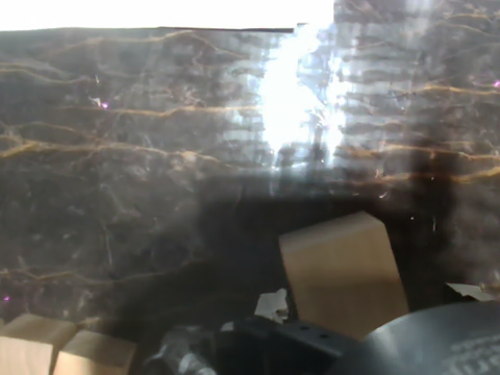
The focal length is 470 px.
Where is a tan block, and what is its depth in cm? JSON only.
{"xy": [98, 354], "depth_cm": 23.3}
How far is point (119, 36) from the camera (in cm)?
24.3
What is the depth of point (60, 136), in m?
0.25
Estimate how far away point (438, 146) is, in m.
0.26
